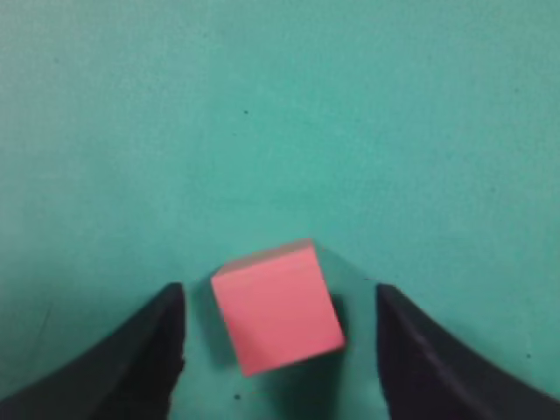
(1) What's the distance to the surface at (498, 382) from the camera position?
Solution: Along the camera's viewing axis, the surface at (498, 382) is 2.9 inches out.
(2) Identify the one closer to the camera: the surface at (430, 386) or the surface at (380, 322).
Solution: Depth-wise, of the surface at (430, 386) and the surface at (380, 322), the nearer is the surface at (430, 386).
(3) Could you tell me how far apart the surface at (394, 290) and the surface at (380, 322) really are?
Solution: The direct distance between the surface at (394, 290) and the surface at (380, 322) works out to 0.3 inches.
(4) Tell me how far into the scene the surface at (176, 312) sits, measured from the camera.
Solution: Looking through the camera, the surface at (176, 312) is about 4.1 inches away.
